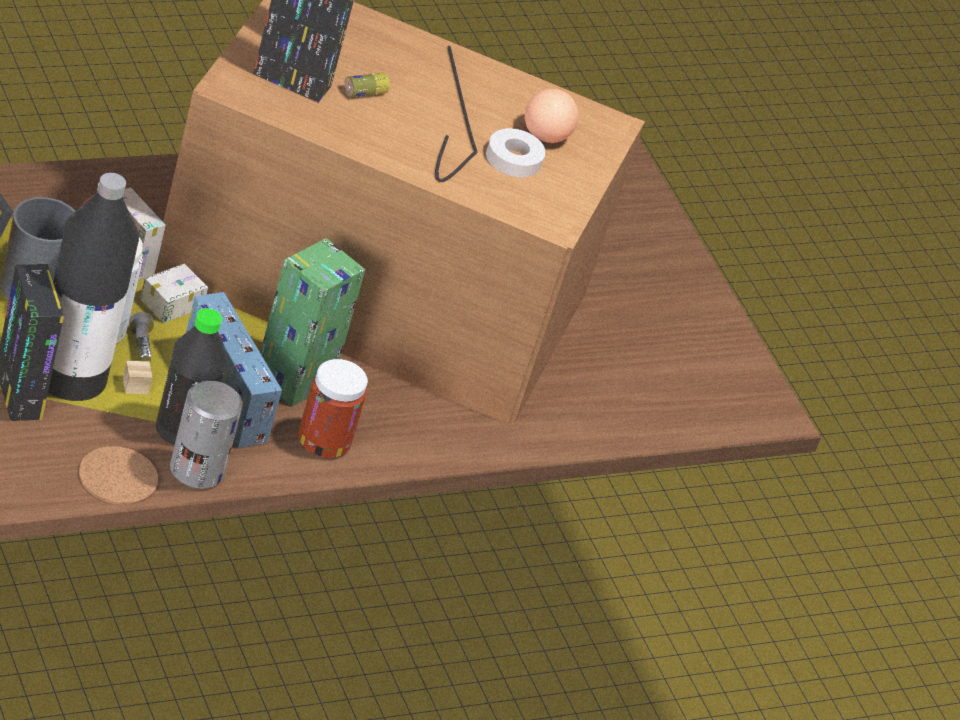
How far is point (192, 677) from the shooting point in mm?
4884

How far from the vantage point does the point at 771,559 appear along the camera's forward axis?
211.36 inches

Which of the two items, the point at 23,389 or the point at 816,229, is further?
the point at 816,229

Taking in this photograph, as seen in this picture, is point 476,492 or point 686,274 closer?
point 686,274

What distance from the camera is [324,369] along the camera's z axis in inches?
157.64

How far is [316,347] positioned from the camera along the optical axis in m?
4.06

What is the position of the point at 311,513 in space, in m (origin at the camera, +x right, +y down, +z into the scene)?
(-0.262, 0.239, 5.196)

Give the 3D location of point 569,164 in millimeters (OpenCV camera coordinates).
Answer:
(110, -241, 4112)

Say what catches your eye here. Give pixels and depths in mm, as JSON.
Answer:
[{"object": "battery", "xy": [366, 84], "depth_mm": 4097}, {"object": "ball", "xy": [551, 115], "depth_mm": 4088}]

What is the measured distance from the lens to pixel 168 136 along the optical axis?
228.35 inches

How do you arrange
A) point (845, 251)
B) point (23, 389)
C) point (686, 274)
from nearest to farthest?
point (23, 389) → point (686, 274) → point (845, 251)

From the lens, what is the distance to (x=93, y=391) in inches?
158.48

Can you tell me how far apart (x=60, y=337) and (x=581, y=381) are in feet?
2.30

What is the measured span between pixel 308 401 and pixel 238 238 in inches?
10.06

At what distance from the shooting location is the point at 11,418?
13.019 feet

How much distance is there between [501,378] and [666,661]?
44.35 inches

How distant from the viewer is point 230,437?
392.0 centimetres

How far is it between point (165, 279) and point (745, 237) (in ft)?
6.60
